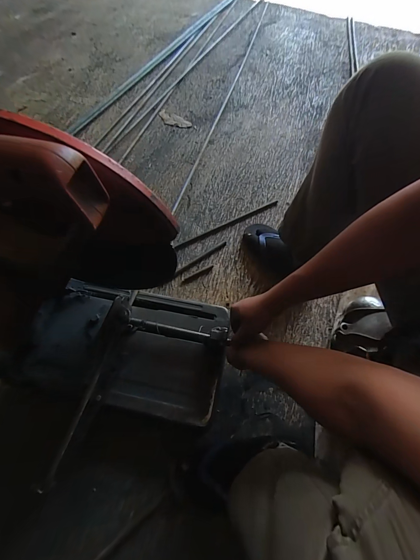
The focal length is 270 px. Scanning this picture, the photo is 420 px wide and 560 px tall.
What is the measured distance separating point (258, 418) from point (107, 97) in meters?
1.347

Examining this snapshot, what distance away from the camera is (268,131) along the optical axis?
1.040 meters

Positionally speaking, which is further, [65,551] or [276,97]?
[276,97]

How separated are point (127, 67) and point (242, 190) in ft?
3.148

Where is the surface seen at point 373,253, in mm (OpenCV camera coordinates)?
(197, -33, 322)

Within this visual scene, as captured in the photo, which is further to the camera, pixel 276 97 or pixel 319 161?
pixel 276 97

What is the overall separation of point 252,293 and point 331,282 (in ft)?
1.136

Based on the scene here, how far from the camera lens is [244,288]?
72.2 centimetres

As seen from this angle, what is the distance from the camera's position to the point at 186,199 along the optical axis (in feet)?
2.843

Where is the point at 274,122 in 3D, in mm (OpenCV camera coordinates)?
(260, -632, 1071)

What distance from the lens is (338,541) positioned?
0.574 ft

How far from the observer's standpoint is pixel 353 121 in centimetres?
40.1

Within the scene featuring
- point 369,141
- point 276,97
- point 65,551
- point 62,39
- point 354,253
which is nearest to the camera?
point 354,253

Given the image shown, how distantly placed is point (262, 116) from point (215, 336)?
0.986 metres

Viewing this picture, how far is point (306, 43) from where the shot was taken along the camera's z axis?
4.653 ft

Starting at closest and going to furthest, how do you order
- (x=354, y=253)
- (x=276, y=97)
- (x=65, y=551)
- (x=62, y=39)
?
(x=354, y=253), (x=65, y=551), (x=276, y=97), (x=62, y=39)

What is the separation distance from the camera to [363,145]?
40.9 cm

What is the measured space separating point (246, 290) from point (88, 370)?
1.374 ft

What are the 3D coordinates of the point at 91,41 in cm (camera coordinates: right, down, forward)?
(-63.3, -127.3, 142.3)

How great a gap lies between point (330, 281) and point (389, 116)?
0.259 metres

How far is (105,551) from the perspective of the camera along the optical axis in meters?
0.458

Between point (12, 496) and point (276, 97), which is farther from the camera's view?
point (276, 97)

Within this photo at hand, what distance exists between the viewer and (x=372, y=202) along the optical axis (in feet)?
1.445
